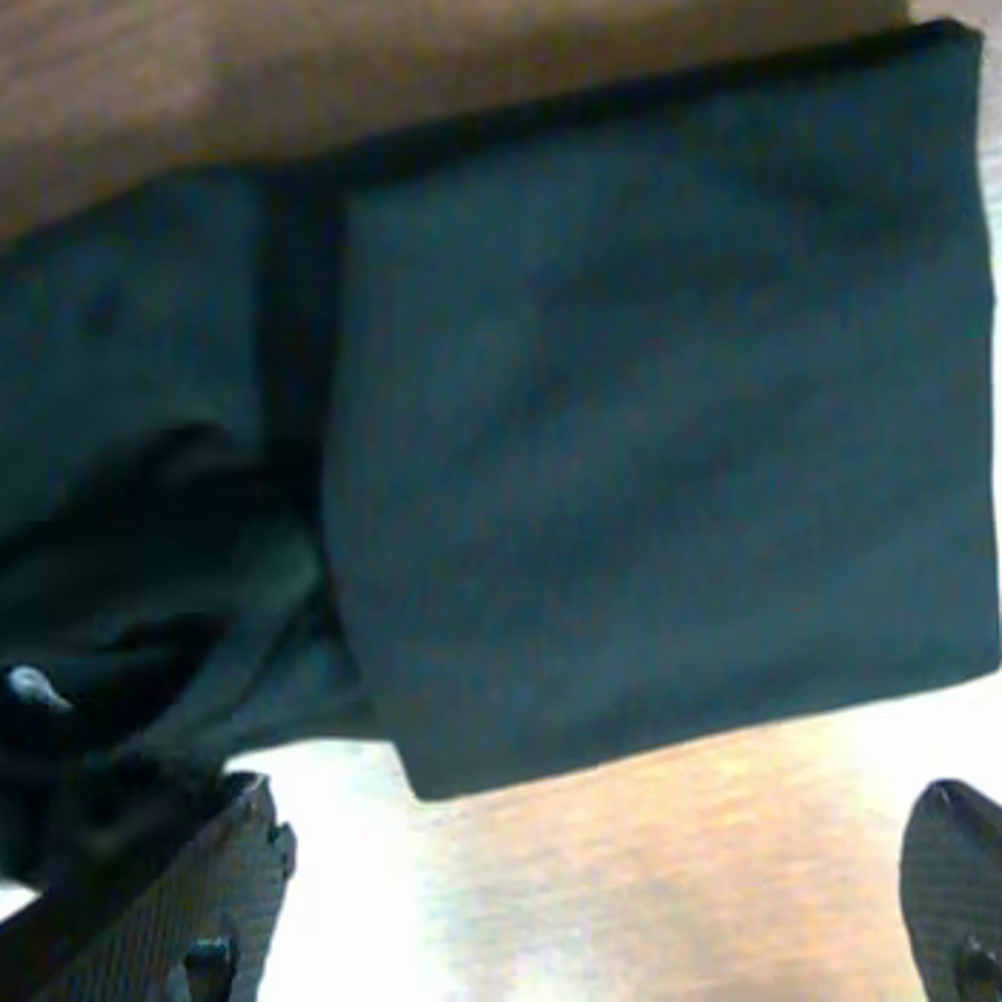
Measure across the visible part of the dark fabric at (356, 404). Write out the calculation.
Real size ≈ 16.1 cm
Opposite edges: (306, 165), (440, 795)
Size in the image = √((440 − 306)² + (795 − 165)²) = 644 px
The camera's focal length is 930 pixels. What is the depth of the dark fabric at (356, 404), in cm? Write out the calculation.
Distance = focal length × real size / size in the image = 930 × 16.1 / 644 = 23.3 cm
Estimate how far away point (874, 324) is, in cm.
20.3
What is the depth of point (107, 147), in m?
0.219
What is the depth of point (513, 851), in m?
0.312
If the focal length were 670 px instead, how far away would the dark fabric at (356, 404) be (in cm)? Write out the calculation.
Distance = focal length × real size / size in the image = 670 × 16.1 / 644 = 16.8 cm
